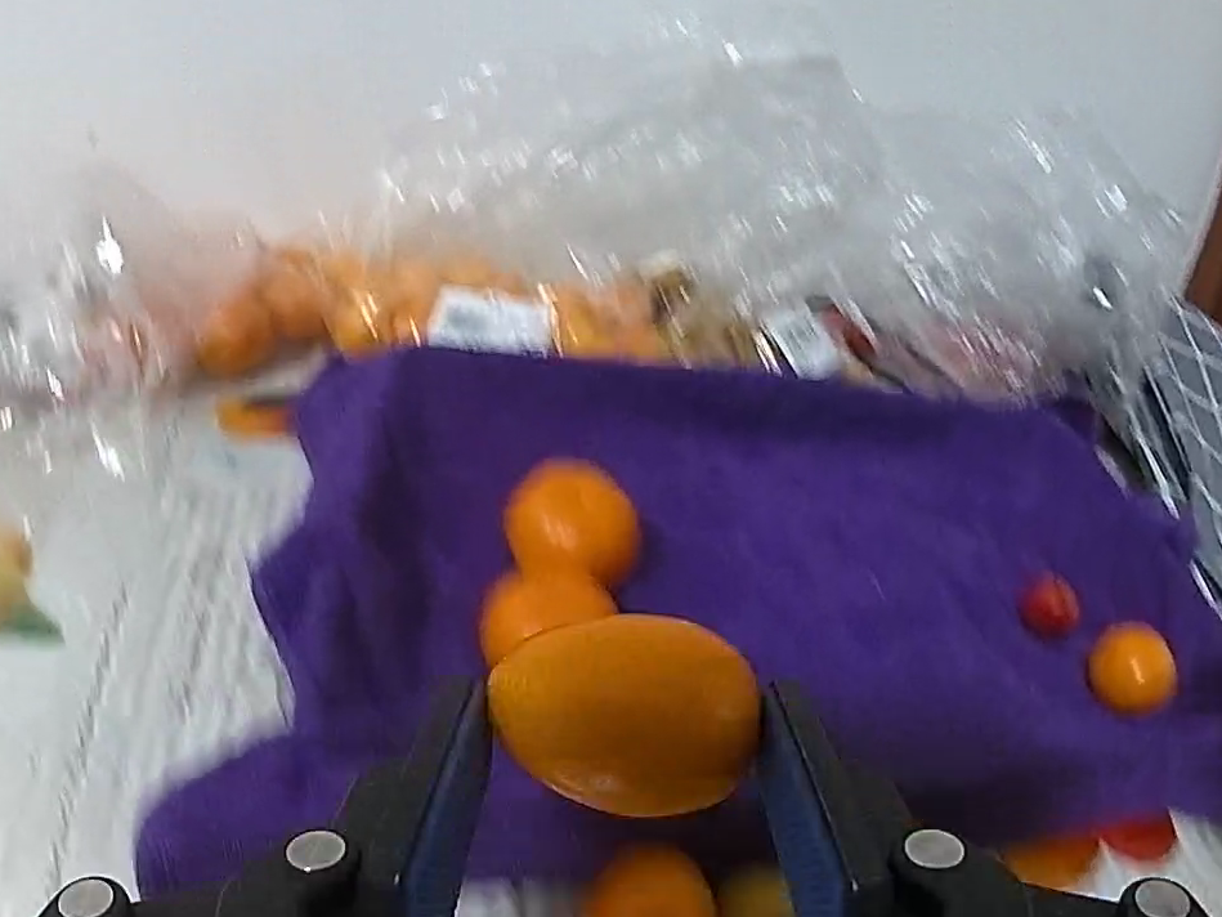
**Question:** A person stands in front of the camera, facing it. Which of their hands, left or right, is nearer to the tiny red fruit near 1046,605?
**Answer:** left

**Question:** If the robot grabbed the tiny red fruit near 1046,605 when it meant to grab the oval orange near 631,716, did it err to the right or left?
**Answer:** right

